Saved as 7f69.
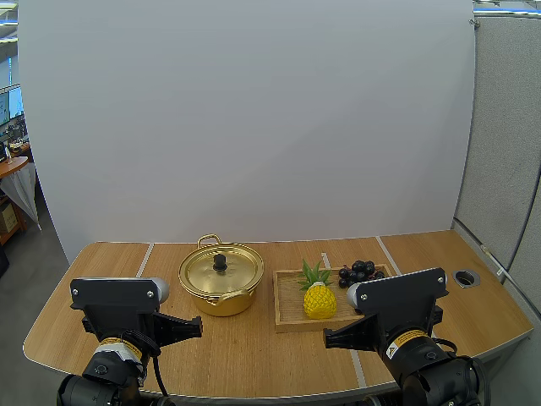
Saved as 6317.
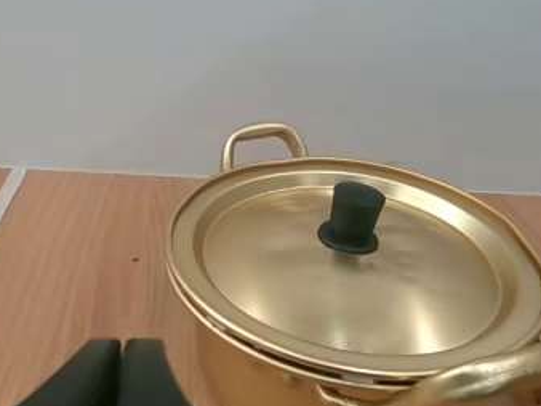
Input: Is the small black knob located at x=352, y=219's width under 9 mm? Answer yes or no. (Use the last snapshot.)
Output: No.
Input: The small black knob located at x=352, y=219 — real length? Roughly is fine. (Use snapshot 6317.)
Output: Approximately 32 mm.
